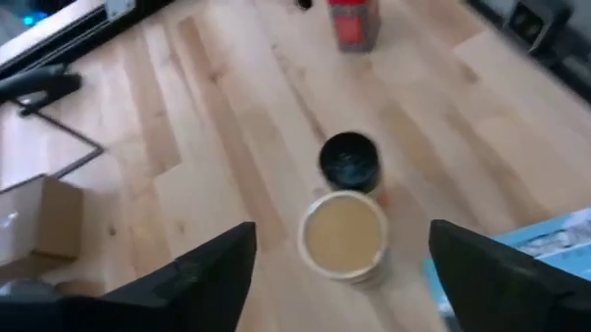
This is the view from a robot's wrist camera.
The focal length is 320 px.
If the arm carries something sideways from the cardboard cube @ (x=35, y=220) to the tan cylinder @ (x=342, y=235), which direction does it move across the picture, right or left?
Right
If the tan cylinder @ (x=342, y=235) were shoved sideways into the cardboard cube @ (x=35, y=220), which side of the tan cylinder @ (x=342, y=235) would take the hit, right or left, as the camera sees it?
Left
Suppose a radar at the camera lens pinged once. Would the echo off the cardboard cube @ (x=35, y=220) arrive after the echo off the tan cylinder @ (x=342, y=235)?
Yes
A rope from the camera is just long enough to reach the tan cylinder @ (x=342, y=235). Would it reach the cardboard cube @ (x=35, y=220) too?
No
